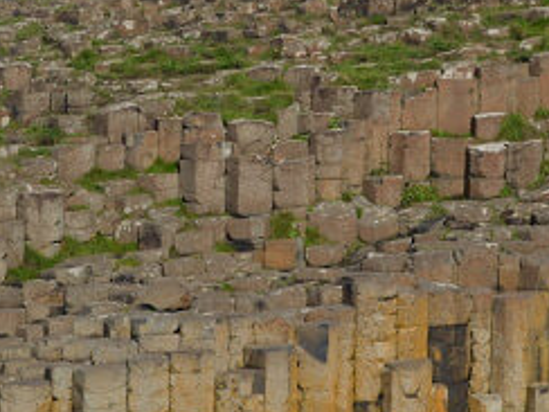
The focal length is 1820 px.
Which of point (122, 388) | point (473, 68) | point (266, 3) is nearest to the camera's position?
point (122, 388)

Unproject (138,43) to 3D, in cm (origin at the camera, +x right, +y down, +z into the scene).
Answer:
(-344, -412, 4654)

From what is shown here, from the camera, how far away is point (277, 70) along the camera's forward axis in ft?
129

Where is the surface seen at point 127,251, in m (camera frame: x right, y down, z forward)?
(-2.43, 0.74, 30.43)

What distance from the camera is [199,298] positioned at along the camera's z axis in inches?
1057

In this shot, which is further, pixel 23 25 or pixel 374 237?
pixel 23 25

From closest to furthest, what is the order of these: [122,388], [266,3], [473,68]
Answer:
[122,388], [473,68], [266,3]

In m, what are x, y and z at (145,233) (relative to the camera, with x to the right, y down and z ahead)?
(-2.12, 0.44, 30.21)

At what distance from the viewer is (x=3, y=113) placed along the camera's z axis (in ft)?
123

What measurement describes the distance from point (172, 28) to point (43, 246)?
2000cm

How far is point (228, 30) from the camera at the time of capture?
46524mm

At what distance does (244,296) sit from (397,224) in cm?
516

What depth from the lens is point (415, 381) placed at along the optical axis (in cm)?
2558

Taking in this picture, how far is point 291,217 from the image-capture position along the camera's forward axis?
31067 mm

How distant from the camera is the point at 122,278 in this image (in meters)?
28.8

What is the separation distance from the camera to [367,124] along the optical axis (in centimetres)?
3296

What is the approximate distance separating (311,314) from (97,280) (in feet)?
14.1

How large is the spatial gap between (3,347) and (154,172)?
327 inches

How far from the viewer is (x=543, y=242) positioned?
28921mm

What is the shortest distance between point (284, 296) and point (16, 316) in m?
3.91

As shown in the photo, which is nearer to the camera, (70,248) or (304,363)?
(304,363)

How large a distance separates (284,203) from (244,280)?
10.3 ft

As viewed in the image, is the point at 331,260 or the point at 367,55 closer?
the point at 331,260
